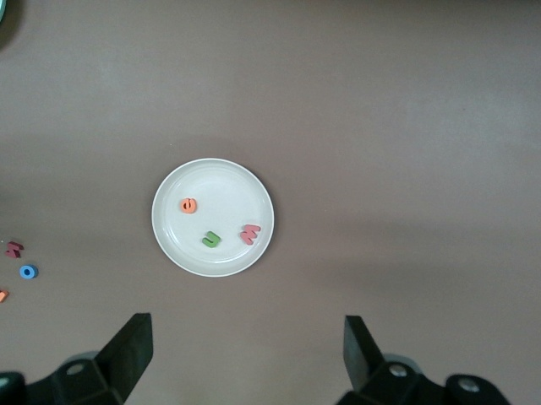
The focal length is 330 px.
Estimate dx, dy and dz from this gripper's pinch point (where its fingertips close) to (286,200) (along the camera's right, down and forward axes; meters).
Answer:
(0.035, -0.066, 0.387)

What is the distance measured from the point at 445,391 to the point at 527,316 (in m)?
0.654

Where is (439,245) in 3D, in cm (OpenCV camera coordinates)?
(29.0, 7.3, 56.5)

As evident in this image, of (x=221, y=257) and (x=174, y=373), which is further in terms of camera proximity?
(x=174, y=373)

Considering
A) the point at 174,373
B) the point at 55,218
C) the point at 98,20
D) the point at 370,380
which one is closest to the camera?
the point at 370,380

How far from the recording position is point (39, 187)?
0.546m

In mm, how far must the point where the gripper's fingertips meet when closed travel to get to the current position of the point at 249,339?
473

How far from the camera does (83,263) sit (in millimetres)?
570

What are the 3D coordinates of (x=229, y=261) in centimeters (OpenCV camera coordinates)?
(-7.4, 10.0, 56.2)

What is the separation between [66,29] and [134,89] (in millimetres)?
135

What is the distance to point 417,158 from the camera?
538 mm

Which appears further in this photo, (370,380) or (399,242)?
(399,242)

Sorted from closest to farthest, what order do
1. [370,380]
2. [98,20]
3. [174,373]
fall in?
1. [370,380]
2. [98,20]
3. [174,373]

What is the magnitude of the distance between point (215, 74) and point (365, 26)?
244 mm

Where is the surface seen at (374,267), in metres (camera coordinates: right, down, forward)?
(0.179, 0.112, 0.572)

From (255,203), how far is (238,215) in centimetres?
3.6

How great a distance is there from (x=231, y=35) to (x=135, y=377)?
49.9 cm

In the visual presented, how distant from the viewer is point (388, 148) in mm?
536

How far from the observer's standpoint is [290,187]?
0.547 meters

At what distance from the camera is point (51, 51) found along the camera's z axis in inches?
20.00

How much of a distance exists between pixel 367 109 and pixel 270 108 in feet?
0.508

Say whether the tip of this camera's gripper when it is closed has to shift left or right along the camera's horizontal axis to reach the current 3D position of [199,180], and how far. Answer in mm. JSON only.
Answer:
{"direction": "left", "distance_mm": 108}

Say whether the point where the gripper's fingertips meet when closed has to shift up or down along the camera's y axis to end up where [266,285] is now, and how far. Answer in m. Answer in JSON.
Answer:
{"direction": "down", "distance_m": 0.085}

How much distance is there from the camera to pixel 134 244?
56.4 centimetres

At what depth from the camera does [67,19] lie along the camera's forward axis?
0.500m

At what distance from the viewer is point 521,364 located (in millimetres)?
603

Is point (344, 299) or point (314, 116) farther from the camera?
point (344, 299)
